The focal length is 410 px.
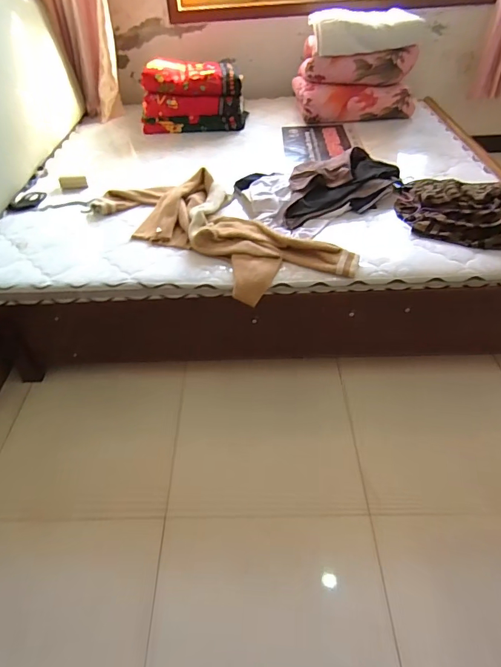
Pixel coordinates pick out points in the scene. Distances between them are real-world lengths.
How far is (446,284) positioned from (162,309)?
0.98 metres

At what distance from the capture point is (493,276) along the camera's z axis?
1.19m

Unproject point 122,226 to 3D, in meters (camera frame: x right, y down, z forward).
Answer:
(-0.451, -0.379, 1.415)

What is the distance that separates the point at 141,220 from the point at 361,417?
1025 millimetres

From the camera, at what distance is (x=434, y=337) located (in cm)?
144.7

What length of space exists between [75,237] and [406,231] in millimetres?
1110

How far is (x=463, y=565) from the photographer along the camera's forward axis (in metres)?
1.17

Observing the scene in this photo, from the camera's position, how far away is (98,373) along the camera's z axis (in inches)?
60.86

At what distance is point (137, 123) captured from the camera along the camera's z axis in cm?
220.7

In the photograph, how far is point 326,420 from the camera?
141.3 centimetres

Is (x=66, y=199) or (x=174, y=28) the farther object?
(x=174, y=28)

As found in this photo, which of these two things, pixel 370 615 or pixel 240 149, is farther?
pixel 240 149

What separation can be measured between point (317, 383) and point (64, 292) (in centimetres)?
90.7

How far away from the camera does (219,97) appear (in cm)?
185.3

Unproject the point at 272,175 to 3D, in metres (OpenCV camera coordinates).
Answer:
(0.084, -0.601, 1.514)

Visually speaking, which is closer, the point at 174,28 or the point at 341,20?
the point at 341,20

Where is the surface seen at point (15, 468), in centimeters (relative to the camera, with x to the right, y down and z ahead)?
(-72.6, 41.1, 130.5)

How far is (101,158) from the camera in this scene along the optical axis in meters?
1.96

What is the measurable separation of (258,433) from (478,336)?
81.8cm

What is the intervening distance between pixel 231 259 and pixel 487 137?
75.52 inches

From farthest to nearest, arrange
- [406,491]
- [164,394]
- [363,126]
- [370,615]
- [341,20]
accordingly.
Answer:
1. [363,126]
2. [341,20]
3. [164,394]
4. [406,491]
5. [370,615]

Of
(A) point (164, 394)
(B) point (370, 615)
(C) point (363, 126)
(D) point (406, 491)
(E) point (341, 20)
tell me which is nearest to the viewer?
(B) point (370, 615)

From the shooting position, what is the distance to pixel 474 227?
126.1 cm
